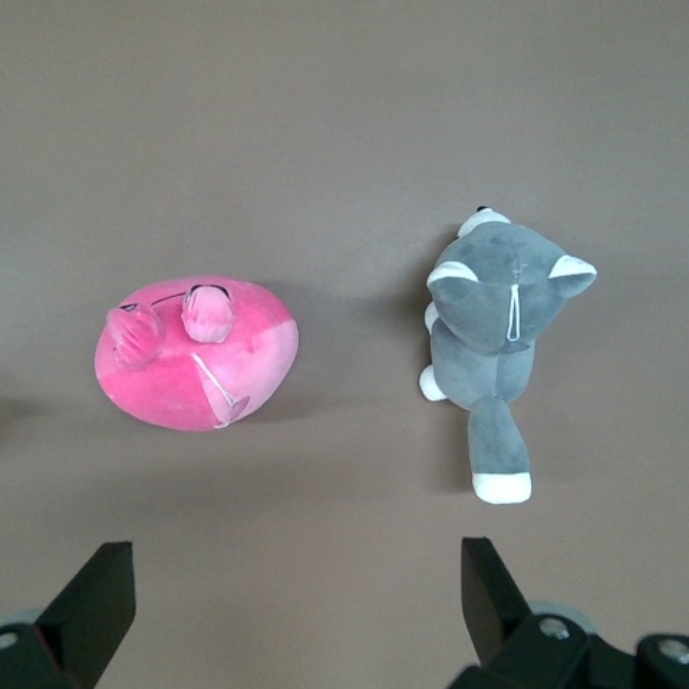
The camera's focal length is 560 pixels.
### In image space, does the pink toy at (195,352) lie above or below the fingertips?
In the image, the pink toy at (195,352) is above the fingertips.

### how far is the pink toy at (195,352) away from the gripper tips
32 centimeters away.

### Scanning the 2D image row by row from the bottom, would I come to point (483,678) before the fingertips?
Yes.

